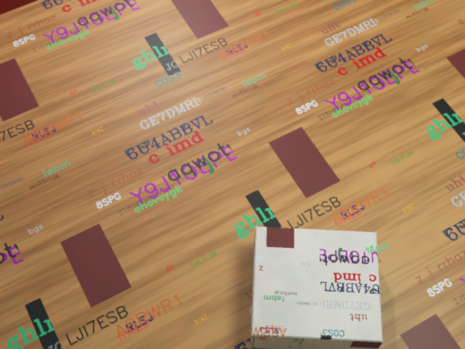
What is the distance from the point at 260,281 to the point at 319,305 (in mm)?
40

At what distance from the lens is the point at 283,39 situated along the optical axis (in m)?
0.57

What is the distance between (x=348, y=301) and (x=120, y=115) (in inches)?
8.90

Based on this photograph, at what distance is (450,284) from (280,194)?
0.13 meters

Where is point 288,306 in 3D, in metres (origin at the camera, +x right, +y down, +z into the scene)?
(0.035, 0.082, 0.431)

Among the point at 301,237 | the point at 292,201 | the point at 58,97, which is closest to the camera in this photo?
the point at 301,237

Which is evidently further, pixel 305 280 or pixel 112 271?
pixel 112 271

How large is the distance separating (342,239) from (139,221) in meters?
0.14

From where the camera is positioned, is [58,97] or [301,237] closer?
[301,237]

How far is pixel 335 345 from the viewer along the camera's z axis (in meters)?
0.43

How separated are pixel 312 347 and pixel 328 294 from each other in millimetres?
37

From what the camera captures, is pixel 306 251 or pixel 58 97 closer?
pixel 306 251

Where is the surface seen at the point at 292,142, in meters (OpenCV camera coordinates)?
(0.045, -0.024, 0.523)

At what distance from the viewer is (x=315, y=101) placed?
542 millimetres

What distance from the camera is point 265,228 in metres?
0.46

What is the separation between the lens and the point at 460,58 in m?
0.56

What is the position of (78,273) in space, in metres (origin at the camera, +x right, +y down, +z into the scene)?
(-0.105, 0.068, 0.471)

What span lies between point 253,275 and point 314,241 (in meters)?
0.05

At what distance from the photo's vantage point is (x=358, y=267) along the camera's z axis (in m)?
0.44

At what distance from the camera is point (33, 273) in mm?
471

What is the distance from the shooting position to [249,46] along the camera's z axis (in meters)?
0.57

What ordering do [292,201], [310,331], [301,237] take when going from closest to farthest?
[310,331], [301,237], [292,201]

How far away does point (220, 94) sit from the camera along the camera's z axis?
545mm
